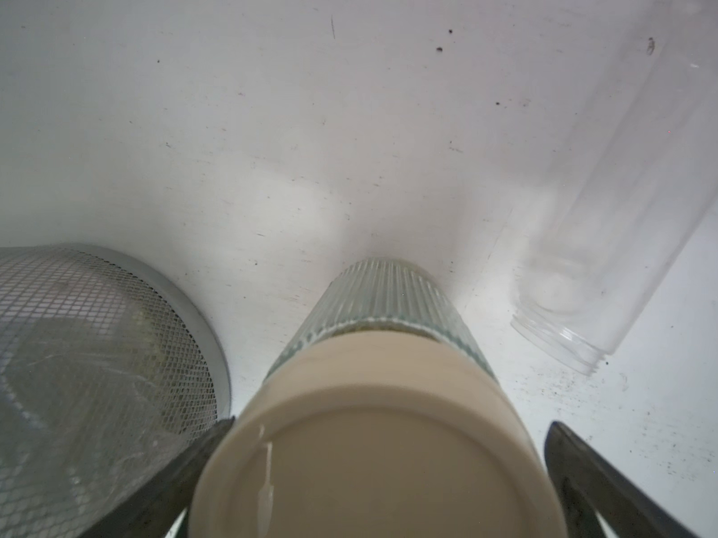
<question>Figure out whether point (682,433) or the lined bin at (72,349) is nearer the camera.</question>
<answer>lined bin at (72,349)</answer>
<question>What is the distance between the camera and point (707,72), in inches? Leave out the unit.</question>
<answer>6.3</answer>
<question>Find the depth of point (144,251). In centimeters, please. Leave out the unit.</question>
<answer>21.5</answer>
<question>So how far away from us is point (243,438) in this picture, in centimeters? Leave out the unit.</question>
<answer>6.2</answer>
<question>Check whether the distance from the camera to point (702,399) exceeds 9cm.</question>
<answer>yep</answer>
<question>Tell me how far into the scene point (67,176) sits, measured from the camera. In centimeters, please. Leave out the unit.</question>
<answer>21.0</answer>
